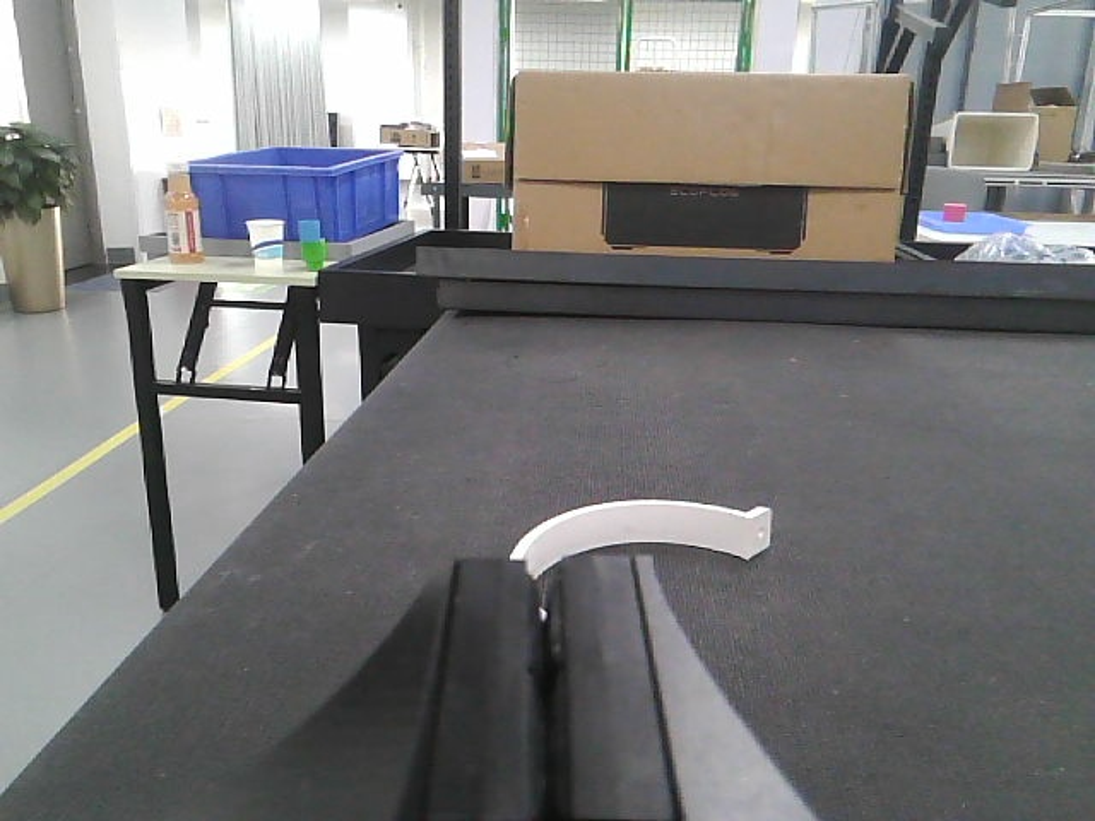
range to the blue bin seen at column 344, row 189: 1.833 metres
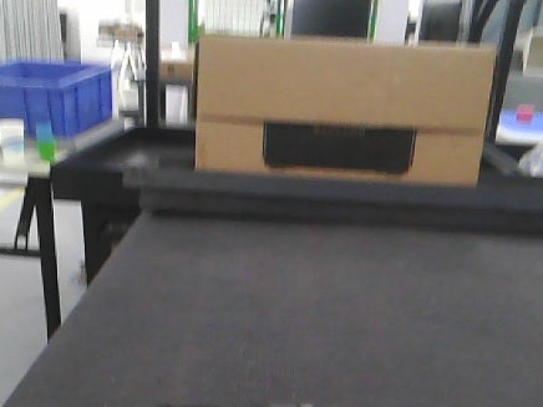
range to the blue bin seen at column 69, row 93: 1.749 metres
